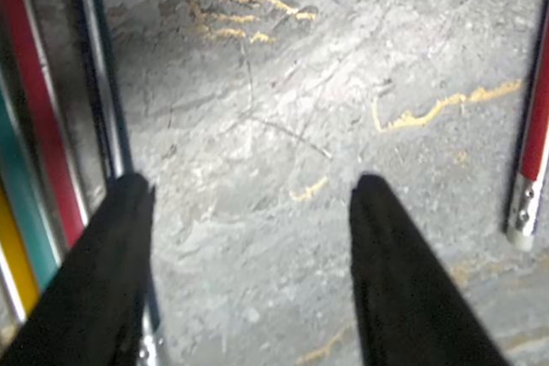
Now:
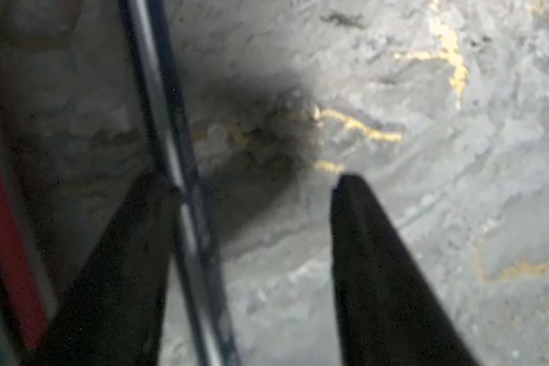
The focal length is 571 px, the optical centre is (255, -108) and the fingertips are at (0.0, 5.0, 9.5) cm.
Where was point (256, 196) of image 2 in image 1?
[211, 58]
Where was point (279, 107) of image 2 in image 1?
out of view
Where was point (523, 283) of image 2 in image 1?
[408, 132]
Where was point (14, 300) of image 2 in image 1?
[39, 137]
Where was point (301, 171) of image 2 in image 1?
[244, 40]
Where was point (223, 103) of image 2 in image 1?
out of view
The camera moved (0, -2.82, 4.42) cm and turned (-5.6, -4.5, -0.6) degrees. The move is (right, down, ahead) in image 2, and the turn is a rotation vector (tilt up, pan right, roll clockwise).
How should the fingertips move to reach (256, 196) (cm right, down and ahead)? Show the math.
Same point in image 1: (211, 58)
Lens distortion: small
With the camera's turn undone = (211, 58) rotated by (5.6, 4.5, 0.6) degrees = (255, -2)
Parallax in y = -2 - 196 = -198 px
Pixels from centre = -2 - (-108) = 106 px
Depth = (focal length · move down - pixels from centre · move ahead) / parallax = (571 · (-2.82) - 106 · 4.42) / (-198) = (-1610.22 - 468.52) / (-198) = -2078.74 / (-198) = 10.5 cm
Right of the camera ≈ 0.0 cm
Down from the camera ≈ 5.2 cm
Offset = (right, down, depth) - fingertips = (0.0, 5.2, 10.5) - (0.0, 5.0, 9.5) = (0.0, 0.2, 1.0) cm
Between the fingers? maybe
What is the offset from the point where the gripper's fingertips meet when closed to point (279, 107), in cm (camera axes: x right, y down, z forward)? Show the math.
Same point in image 1: out of view, so can't triangulate
Depth by eye ≈ 10.5 cm
Right of the camera ≈ 0.4 cm
Down from the camera ≈ 3.7 cm
Offset = (right, down, depth) - fingertips = (0.4, 3.7, 10.5) - (0.0, 5.0, 9.5) = (0.4, -1.3, 1.0) cm
Between the fingers? maybe
